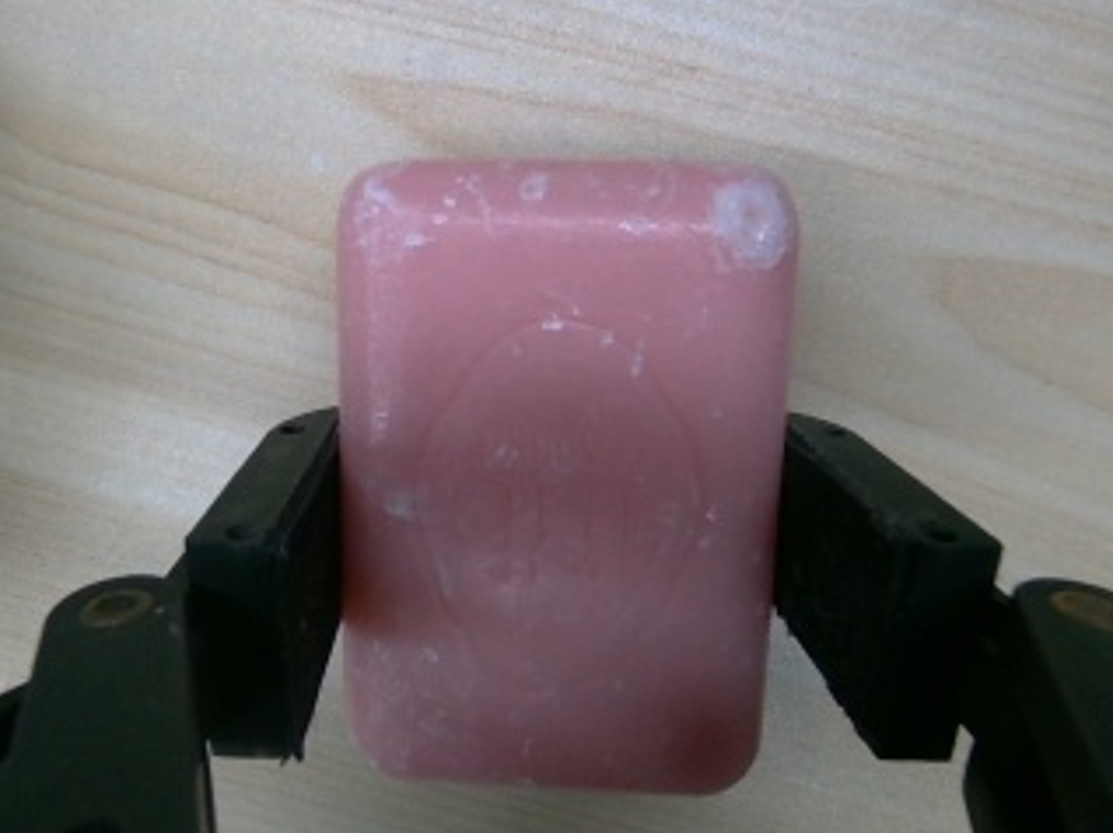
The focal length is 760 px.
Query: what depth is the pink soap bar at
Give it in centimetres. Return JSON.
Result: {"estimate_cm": 8}
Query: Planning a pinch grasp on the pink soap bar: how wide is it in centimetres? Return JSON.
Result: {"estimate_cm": 5}
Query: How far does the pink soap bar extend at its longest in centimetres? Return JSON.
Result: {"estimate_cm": 7}
